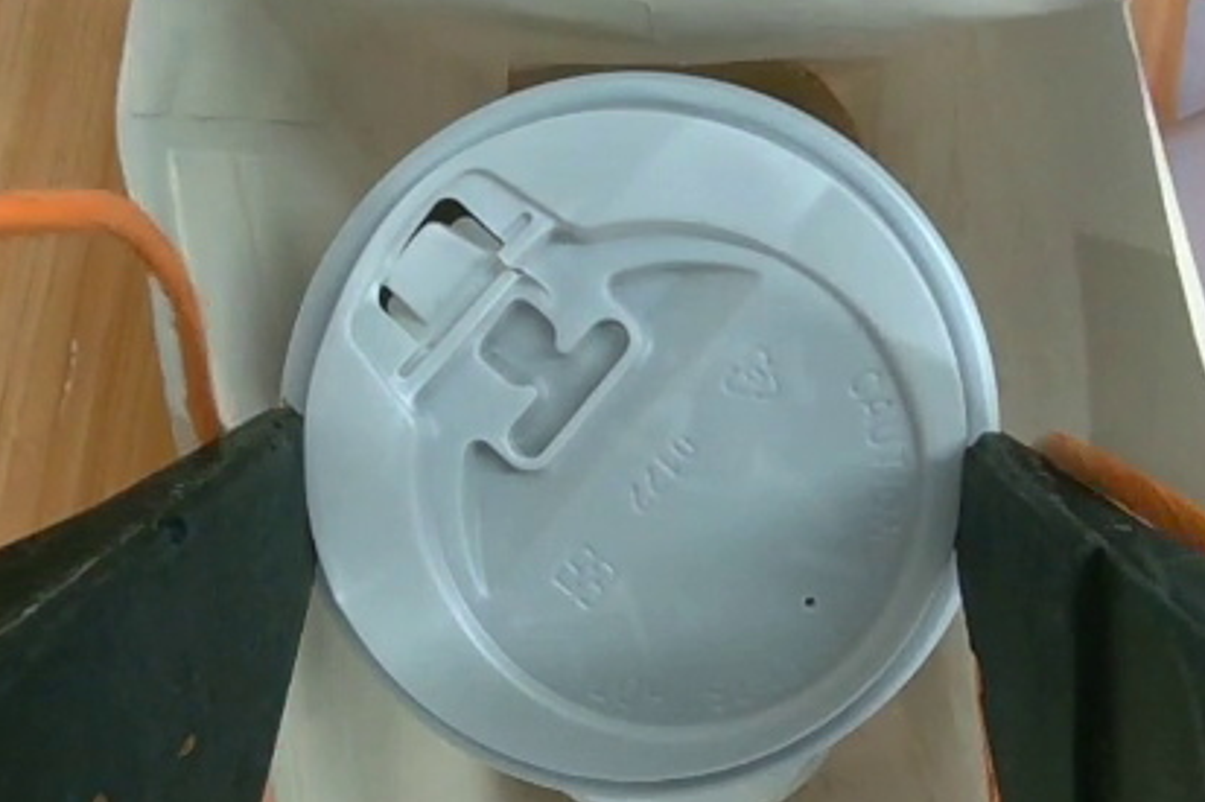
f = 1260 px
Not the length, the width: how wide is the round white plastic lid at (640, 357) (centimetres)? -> 7.8
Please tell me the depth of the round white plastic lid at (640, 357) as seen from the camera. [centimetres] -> 14.2
